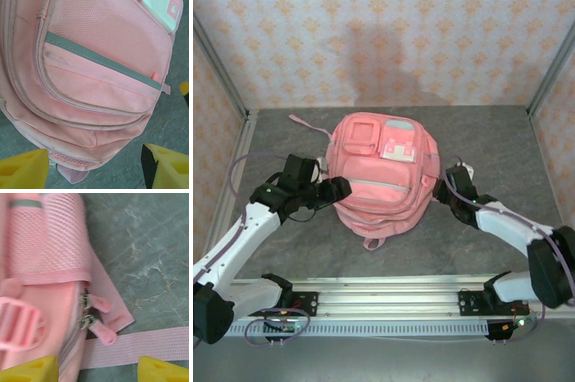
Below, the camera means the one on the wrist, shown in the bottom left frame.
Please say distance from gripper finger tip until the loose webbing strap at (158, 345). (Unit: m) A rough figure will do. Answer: 0.08 m
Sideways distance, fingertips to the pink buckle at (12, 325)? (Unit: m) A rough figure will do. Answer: 0.06 m left
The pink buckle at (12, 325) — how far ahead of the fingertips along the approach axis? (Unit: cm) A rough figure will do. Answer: 4 cm
